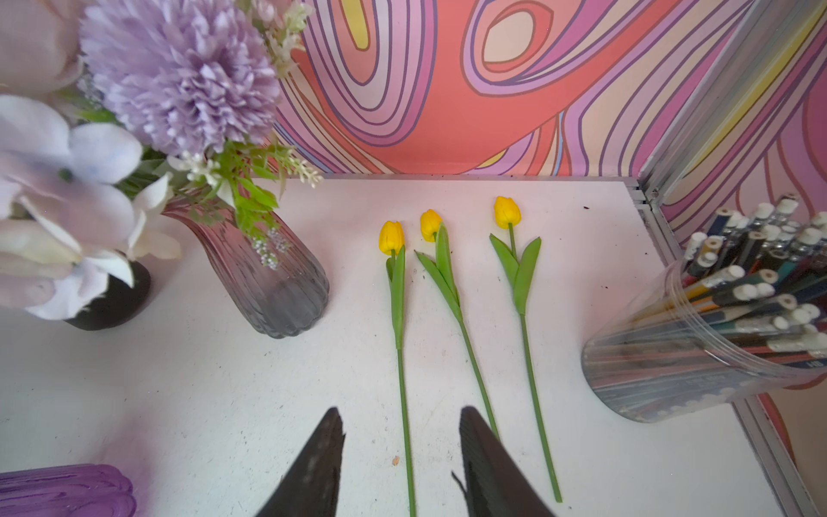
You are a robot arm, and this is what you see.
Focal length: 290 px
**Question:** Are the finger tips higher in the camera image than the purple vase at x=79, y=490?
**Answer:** Yes.

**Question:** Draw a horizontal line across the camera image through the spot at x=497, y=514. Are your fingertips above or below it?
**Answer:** In the camera image, the fingertips are above the spot at x=497, y=514.

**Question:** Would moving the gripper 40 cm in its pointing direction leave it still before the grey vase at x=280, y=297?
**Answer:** No.

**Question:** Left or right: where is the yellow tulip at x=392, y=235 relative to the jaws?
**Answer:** My answer: left.

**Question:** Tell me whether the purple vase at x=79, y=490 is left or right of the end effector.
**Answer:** Hmm, left.

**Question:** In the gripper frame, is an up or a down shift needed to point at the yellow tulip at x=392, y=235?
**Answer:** Shift down.

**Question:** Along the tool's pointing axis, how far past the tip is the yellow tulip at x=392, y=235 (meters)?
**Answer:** About 0.310 m along the axis.

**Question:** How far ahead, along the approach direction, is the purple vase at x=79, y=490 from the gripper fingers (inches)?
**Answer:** 2.7 in.

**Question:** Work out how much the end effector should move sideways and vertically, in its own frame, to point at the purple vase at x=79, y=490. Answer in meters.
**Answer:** Move 0.269 m to the left and 0.183 m down.

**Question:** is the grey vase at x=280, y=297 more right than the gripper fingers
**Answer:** No.

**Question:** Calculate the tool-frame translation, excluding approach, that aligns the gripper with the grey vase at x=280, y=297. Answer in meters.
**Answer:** The in-plane displacement from the gripper axis to the grey vase at x=280, y=297 amounts to 0.129 m to the left and 0.084 m down.

